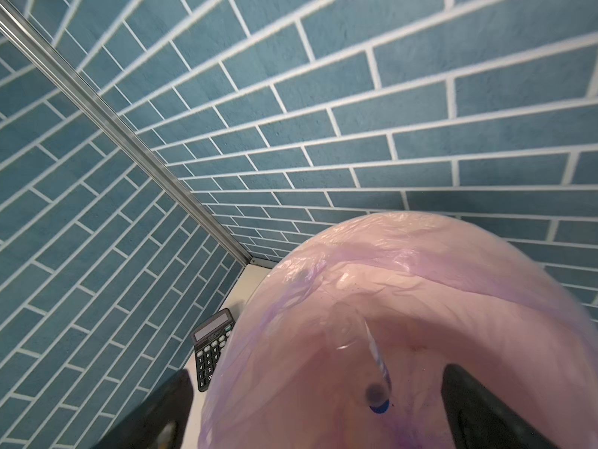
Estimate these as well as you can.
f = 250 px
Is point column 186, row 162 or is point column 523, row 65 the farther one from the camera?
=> point column 186, row 162
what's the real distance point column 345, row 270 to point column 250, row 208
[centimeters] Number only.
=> 33.9
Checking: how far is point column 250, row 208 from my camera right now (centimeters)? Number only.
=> 59.4
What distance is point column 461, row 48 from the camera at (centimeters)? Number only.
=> 19.6
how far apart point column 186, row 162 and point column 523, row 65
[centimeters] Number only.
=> 57.2
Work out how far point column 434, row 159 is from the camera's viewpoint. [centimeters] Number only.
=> 27.6
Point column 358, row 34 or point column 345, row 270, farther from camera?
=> point column 345, row 270
